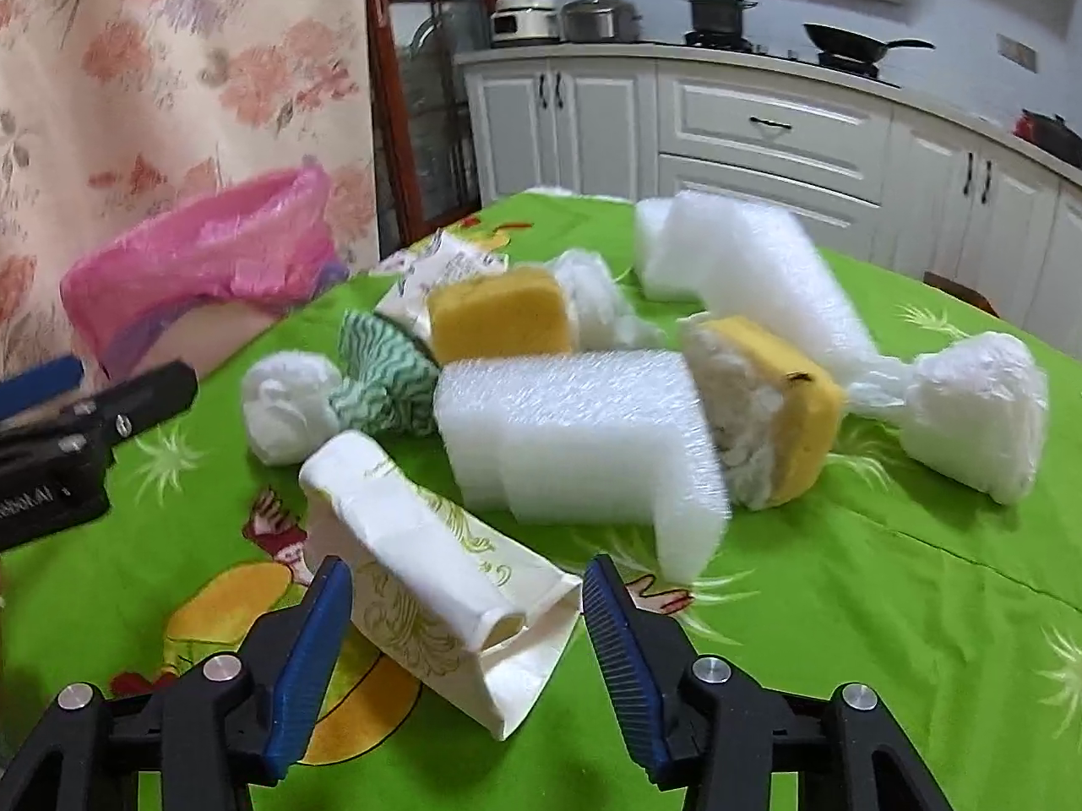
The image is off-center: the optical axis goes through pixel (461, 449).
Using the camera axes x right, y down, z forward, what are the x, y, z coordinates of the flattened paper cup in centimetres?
(-0.6, 3.2, 11.3)

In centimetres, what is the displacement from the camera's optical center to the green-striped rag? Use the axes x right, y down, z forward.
(-3.5, -2.4, 20.6)

